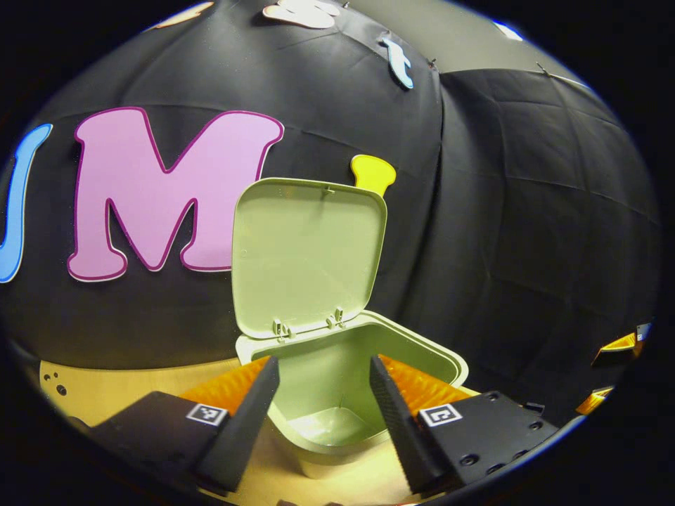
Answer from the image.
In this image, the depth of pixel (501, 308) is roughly 25 inches.
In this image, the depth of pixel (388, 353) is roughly 11 inches.
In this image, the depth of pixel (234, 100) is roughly 10 inches.
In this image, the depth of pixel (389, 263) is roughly 25 inches.
